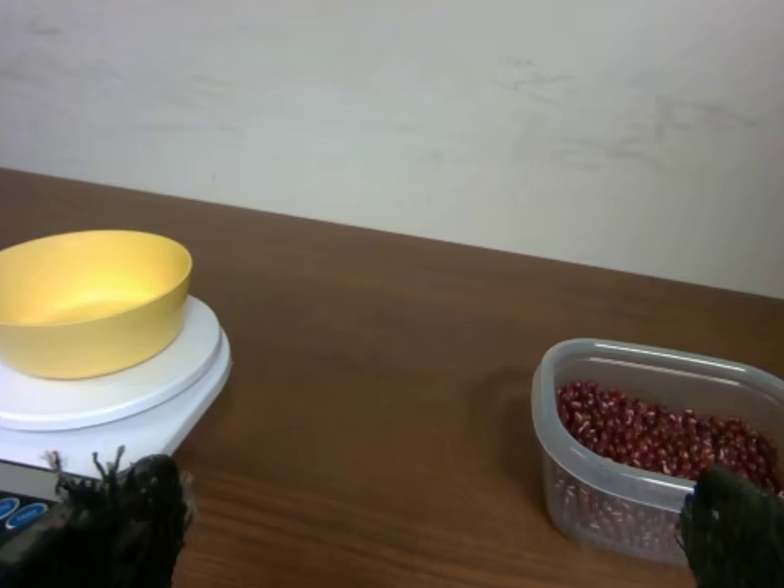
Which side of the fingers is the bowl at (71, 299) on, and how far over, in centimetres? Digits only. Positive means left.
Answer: +25.1
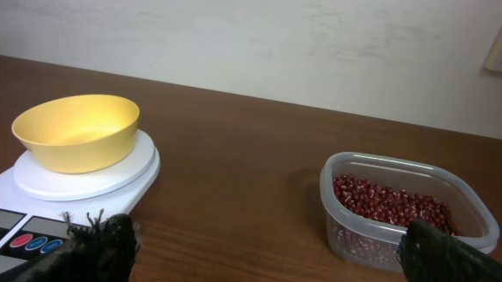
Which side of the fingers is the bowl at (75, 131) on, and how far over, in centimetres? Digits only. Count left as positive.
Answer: +25.2
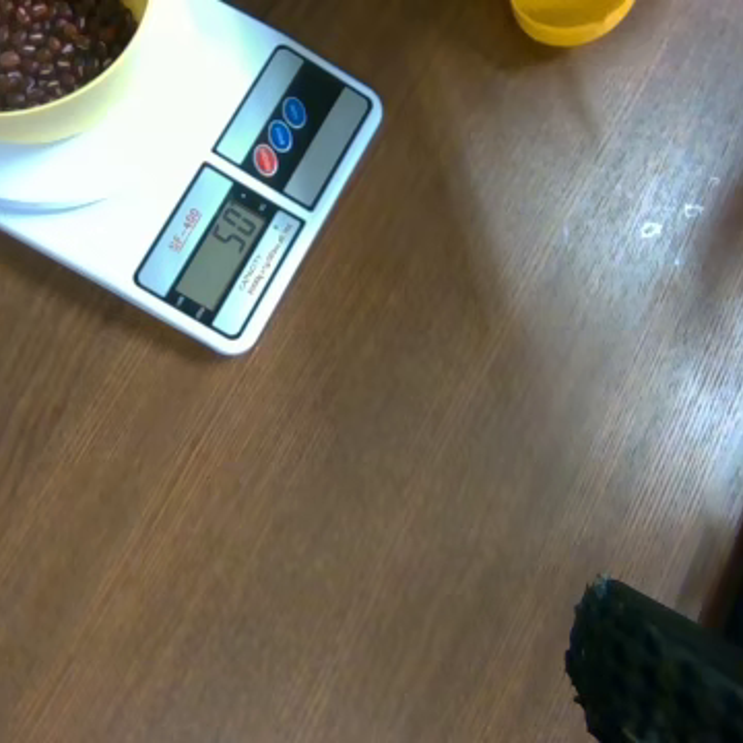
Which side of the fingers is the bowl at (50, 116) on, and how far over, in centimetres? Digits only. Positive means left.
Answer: +8.7
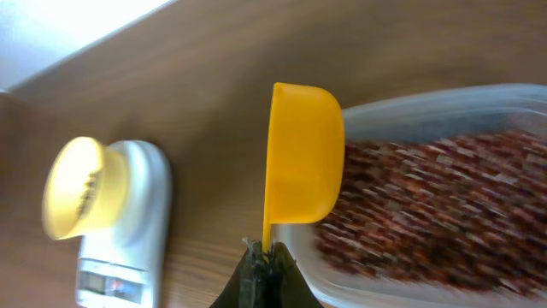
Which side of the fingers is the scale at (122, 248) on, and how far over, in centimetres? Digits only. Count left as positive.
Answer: +18.4
